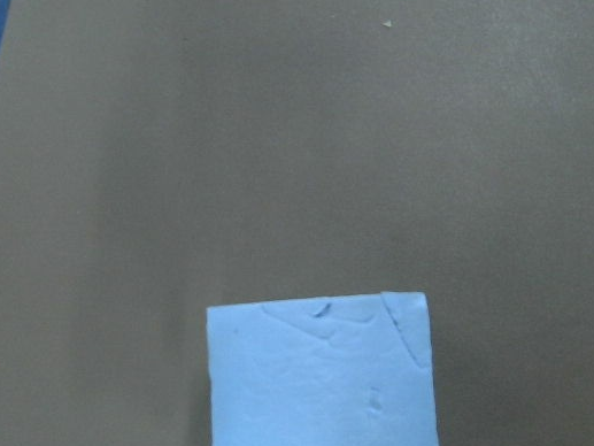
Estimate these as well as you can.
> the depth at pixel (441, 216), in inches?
8.1 inches
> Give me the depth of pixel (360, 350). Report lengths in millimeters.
145 millimeters
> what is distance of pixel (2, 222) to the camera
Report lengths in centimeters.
22.8 centimeters
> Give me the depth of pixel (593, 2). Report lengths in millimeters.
213 millimeters
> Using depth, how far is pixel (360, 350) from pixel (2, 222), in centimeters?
17.2 centimeters
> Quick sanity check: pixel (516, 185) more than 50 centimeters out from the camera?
No
